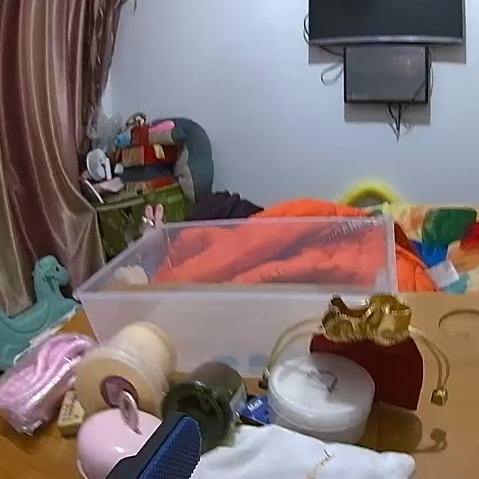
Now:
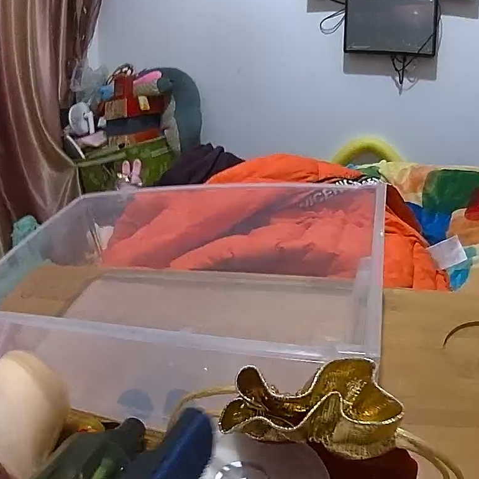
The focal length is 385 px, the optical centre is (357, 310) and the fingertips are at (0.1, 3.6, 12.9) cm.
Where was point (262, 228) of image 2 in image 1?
[297, 256]
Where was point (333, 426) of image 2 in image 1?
[378, 325]
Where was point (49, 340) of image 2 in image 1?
[157, 311]
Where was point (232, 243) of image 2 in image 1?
[276, 266]
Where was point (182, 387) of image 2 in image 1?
[260, 351]
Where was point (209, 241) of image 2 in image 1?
[256, 266]
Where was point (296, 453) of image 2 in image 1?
[352, 366]
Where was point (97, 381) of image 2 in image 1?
[193, 348]
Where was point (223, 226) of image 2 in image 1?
[266, 254]
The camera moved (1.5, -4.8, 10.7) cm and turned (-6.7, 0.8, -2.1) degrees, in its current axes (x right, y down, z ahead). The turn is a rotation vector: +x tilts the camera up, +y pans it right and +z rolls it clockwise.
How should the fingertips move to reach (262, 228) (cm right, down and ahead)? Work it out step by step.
In image 1: (297, 256)
Lens distortion: too large to triangulate
Depth ≈ 26.5 cm
Right of the camera ≈ -6.8 cm
Down from the camera ≈ -5.8 cm
Offset = (right, down, depth) − fingertips = (-6.8, -5.8, 26.5) − (0.1, 3.6, 12.9) = (-6.9, -9.4, 13.6) cm
Is that point where the fingertips would close? no
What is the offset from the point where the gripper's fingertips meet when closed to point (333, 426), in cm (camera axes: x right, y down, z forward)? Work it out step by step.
In image 1: (378, 325)
Lens distortion: small
With the camera's turn undone = (378, 325) rotated by (6.7, -0.8, 2.1) degrees = (373, 281)
Disparity in y = 281 − 426 = -145 px
Pixels from centre = 281 − 310 = -29 px
Depth = (focal length × move down − pixels from centre × move ahead) / disparity = (385 × (-4.8) − (-29) × 10.7) / (-145) = (-1848 − (-310.3)) / (-145) = -1537.7 / (-145) = 10.6 cm
Right of the camera = (x − centre x) × depth / focal length = (333 − 357) × 10.6 / 385 = -0.7 cm
Down from the camera = (y − centre y) × depth / focal length = (426 − 310) × 10.6 / 385 = 3.2 cm
Offset = (right, down, depth) − fingertips = (-0.7, 3.2, 10.6) − (0.1, 3.6, 12.9) = (-0.8, -0.4, -2.3) cm
Is that point where the fingertips would close? yes
